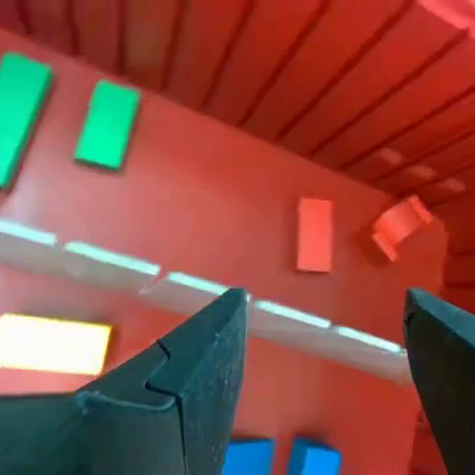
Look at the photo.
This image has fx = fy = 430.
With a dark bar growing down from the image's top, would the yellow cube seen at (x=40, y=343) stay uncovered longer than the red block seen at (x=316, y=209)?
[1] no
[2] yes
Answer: [2] yes
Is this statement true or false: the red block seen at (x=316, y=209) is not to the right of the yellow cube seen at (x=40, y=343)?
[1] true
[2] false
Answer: [2] false
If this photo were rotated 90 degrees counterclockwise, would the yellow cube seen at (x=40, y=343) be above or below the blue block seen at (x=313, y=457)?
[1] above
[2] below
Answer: [2] below
